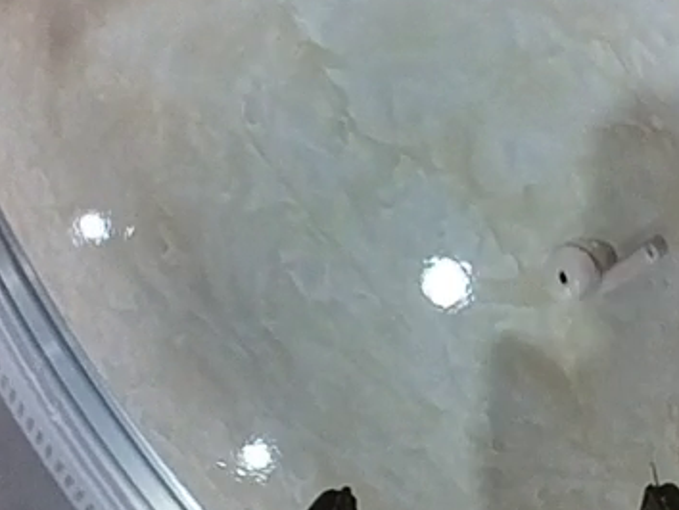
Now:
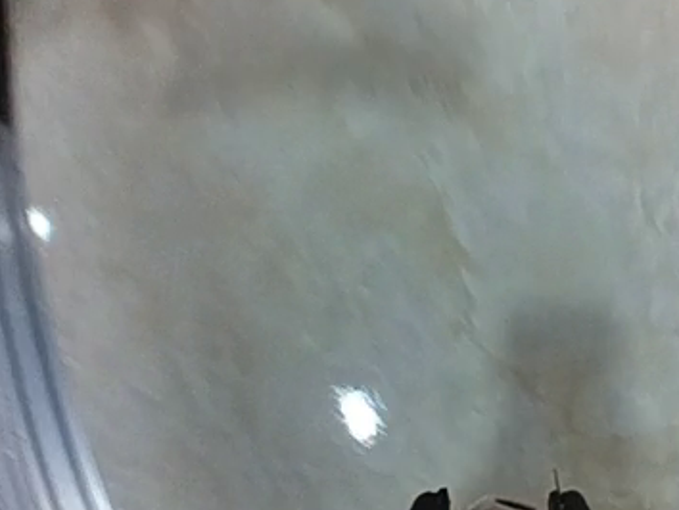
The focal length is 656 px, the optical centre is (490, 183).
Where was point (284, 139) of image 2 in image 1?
[150, 20]
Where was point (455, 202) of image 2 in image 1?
[300, 6]
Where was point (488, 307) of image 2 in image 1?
[360, 96]
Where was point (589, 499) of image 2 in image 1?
[524, 264]
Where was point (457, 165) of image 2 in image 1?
out of view
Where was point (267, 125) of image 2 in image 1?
[133, 15]
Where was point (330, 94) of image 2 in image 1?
out of view
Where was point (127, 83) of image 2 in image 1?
[24, 40]
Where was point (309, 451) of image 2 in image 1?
[262, 304]
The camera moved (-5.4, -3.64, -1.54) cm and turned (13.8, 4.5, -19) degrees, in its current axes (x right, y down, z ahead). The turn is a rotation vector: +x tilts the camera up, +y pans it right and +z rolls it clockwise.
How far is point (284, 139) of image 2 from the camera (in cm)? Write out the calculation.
Match in image 1: (150, 20)
Lens distortion: too large to triangulate
Estimated depth ≈ 25.6 cm
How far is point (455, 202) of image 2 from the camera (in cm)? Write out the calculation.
Match in image 1: (300, 6)
Lens distortion: too large to triangulate
Estimated depth ≈ 23.2 cm
